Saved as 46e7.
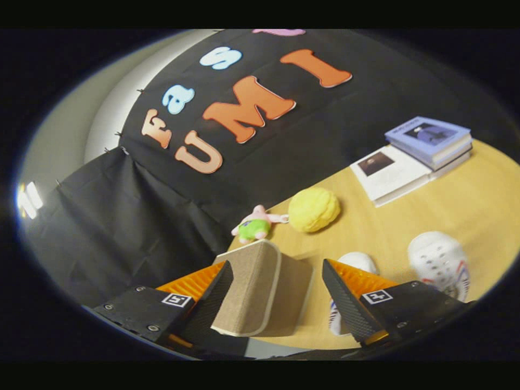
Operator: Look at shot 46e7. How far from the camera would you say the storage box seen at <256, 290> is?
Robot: 23.2 cm.
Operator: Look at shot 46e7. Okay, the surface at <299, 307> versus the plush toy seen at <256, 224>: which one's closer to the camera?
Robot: The surface at <299, 307>.
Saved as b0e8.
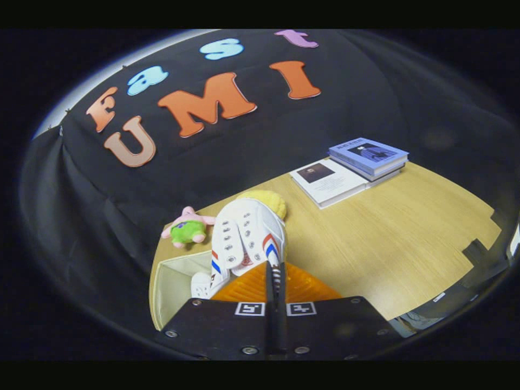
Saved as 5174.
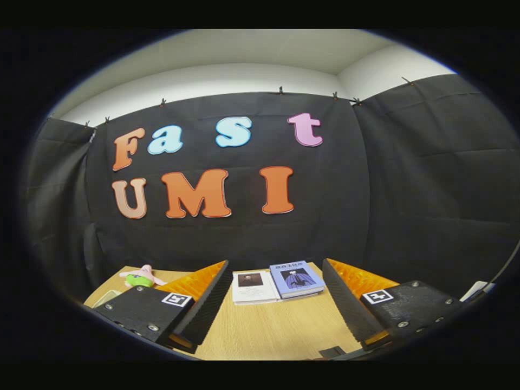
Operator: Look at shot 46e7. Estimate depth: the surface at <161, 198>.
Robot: 112.6 cm.
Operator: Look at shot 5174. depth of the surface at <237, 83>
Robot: 113.7 cm.
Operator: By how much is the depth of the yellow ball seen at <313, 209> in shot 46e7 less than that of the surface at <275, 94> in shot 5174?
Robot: 52.3 cm.
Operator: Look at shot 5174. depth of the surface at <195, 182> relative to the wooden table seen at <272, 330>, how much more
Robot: 51.5 cm.
